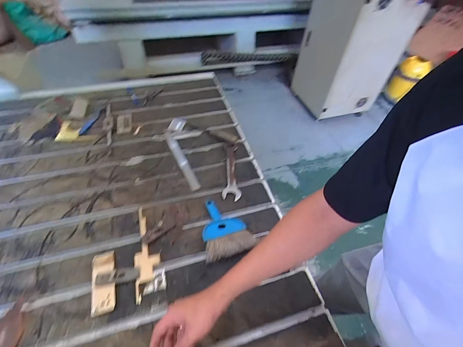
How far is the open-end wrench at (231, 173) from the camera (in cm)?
81.2
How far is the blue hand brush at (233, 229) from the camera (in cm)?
65.6
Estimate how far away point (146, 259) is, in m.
0.618
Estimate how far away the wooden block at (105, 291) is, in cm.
56.5
